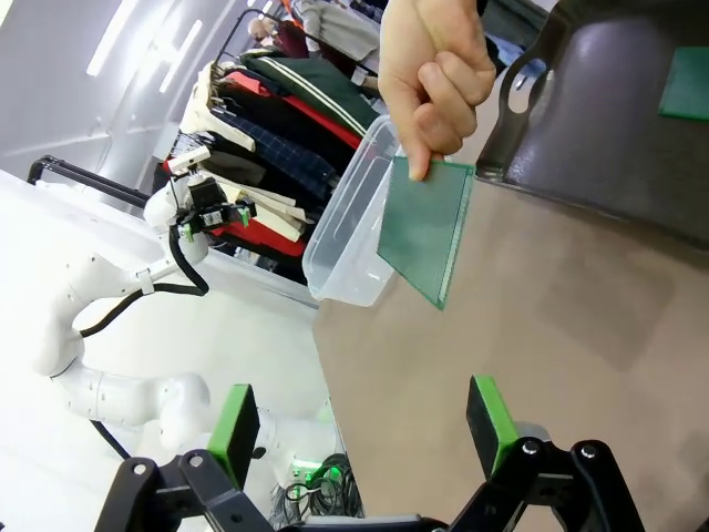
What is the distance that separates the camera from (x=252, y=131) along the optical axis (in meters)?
1.593

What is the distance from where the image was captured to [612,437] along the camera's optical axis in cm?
23.5

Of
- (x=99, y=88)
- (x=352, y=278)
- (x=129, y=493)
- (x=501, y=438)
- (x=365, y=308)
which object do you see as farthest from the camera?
(x=99, y=88)

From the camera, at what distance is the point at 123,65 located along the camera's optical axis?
2.830 meters

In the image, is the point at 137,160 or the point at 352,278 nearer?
the point at 352,278

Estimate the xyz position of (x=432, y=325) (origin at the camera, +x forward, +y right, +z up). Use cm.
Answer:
(50.7, 10.0, -6.4)

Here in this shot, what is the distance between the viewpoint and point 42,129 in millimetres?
1986

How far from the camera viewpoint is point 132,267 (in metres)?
1.614

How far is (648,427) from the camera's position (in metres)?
0.212

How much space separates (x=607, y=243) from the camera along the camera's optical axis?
12.12 inches

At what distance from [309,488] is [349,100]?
56.36 inches

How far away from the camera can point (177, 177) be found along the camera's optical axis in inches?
26.59

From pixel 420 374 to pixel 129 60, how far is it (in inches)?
151.91

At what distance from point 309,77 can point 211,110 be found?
0.448 meters

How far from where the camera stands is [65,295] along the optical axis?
2.156 feet

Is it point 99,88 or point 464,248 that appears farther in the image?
point 99,88

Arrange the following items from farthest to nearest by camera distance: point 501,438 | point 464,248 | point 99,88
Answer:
point 99,88 → point 464,248 → point 501,438

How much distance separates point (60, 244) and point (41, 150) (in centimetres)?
131.9

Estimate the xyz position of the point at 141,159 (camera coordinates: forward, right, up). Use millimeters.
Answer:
(5066, -3097, 1684)

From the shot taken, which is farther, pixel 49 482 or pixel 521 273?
pixel 49 482

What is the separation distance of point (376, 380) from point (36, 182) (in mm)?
2095

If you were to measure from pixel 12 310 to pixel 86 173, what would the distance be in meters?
0.817

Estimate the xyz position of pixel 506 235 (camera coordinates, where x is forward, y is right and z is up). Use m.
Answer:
(0.443, 0.177, 0.046)
